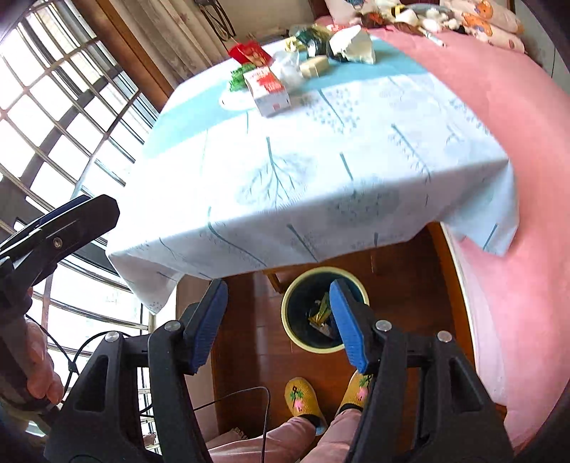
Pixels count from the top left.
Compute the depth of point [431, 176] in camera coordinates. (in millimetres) 190 millimetres, roughly.
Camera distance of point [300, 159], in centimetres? That's 25.5 centimetres.
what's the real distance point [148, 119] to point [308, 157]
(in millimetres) Roughly 975 millimetres in a straight line.
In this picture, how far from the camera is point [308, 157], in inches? Approximately 9.9 inches.
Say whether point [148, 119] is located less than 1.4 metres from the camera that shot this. Yes.
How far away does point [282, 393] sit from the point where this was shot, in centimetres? The depth is 67.2 centimetres.
